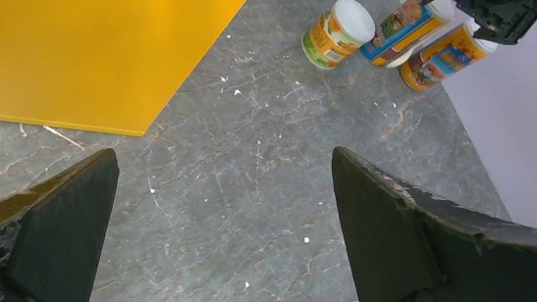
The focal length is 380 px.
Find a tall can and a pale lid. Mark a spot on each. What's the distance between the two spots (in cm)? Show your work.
Tall can: at (415, 20), depth ~ 59.5 cm
Pale lid: at (356, 24), depth ~ 55.4 cm
Offset across the image ~ 10.8 cm
Depth offset = 59.5 - 55.4 = 4.1 cm
Straight-line distance = sqrt(offset across the image**2 + depth offset**2) = sqrt(10.8**2 + 4.1**2) = 11.6 cm
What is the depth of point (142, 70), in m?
0.296
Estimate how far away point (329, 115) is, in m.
0.571
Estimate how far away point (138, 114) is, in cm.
36.6
